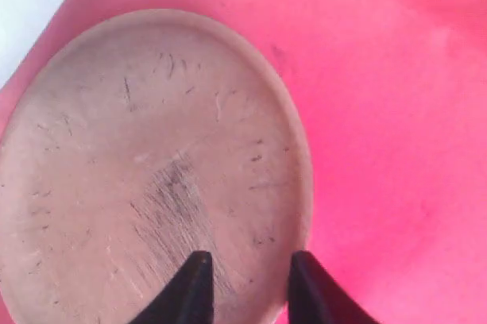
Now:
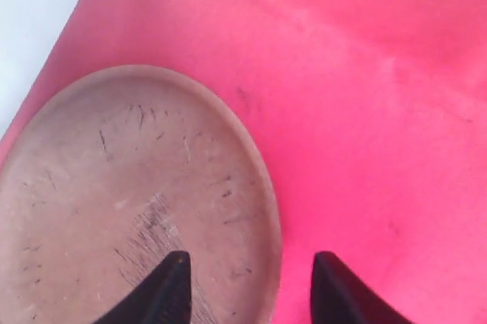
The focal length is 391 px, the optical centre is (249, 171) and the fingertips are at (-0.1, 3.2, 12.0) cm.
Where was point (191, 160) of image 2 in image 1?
[222, 118]
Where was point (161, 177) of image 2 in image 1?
[187, 134]
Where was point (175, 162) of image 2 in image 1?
[203, 119]
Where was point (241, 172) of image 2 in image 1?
[275, 137]
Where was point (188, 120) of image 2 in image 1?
[223, 75]
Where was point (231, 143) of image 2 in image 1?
[268, 105]
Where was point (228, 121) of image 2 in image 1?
[268, 81]
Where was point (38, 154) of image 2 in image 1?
[56, 96]
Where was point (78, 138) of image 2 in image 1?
[100, 84]
